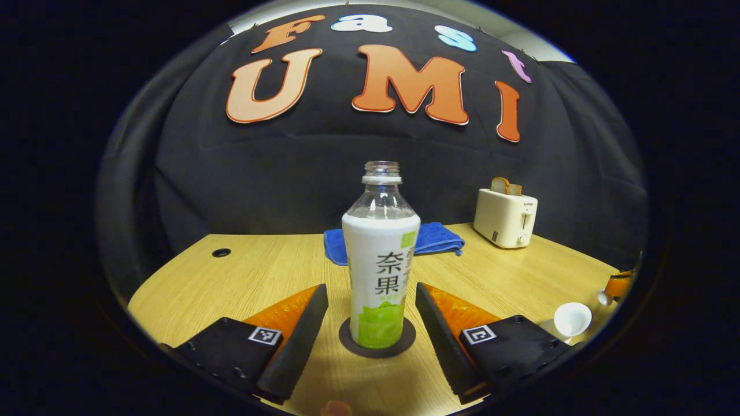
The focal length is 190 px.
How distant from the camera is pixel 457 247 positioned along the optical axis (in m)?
0.206

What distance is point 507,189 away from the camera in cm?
22.4
